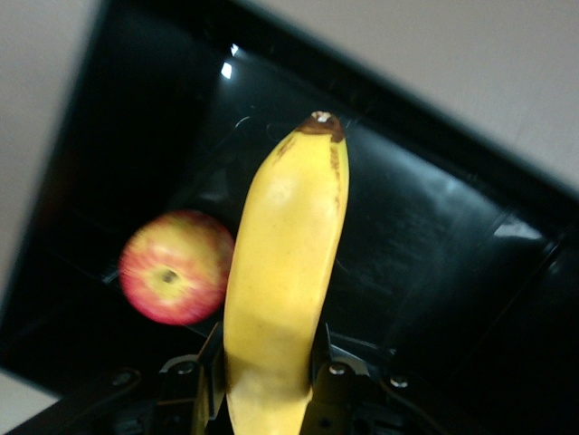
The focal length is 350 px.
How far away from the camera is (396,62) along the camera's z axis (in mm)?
235

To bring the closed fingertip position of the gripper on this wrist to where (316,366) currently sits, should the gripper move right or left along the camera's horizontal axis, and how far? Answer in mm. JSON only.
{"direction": "right", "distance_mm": 19}

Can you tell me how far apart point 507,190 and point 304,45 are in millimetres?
175

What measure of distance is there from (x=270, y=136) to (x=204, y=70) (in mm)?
64

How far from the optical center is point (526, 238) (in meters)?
0.26

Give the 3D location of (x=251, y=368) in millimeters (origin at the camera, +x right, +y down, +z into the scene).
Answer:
(-15, 55, 130)

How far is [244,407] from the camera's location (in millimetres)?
138

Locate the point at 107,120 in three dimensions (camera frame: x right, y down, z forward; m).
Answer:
(-0.102, -0.055, 0.191)

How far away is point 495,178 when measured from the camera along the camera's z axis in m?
0.24

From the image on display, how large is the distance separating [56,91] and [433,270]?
12.40 inches

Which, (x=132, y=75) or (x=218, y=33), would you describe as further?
(x=218, y=33)

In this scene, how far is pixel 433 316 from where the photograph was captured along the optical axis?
279mm

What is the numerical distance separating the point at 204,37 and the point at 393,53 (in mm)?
127

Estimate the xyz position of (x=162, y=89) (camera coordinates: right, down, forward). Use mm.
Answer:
(-84, -85, 225)

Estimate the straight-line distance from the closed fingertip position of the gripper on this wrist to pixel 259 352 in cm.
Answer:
4.0

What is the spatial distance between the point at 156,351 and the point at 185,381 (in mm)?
188

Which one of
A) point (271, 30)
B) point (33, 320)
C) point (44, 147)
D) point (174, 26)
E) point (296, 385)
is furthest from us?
point (44, 147)

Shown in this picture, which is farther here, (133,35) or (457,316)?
(457,316)

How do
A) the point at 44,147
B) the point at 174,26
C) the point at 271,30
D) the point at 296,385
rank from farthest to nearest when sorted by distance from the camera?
the point at 44,147, the point at 174,26, the point at 271,30, the point at 296,385

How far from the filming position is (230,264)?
8.95 inches

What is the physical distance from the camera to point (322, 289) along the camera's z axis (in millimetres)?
119

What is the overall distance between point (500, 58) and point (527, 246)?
136 millimetres

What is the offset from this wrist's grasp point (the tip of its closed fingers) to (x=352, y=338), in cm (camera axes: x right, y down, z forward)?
(6.0, 3.4, 12.3)

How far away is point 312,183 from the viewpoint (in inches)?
4.17

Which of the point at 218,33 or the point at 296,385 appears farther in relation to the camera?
the point at 218,33

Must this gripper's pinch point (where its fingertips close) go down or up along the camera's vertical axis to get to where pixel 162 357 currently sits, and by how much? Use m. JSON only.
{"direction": "down", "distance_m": 0.045}

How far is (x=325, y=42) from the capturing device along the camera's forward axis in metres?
0.24
